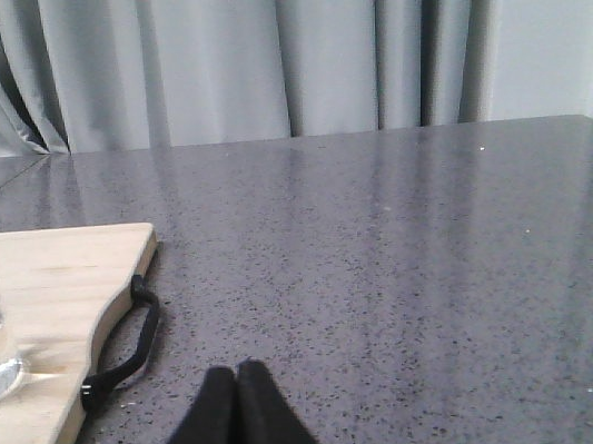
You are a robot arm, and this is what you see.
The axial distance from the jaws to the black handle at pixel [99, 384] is 10.9 centimeters.
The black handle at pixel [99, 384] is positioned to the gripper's left.
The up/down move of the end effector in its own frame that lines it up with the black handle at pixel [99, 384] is 6.8 centimeters down.
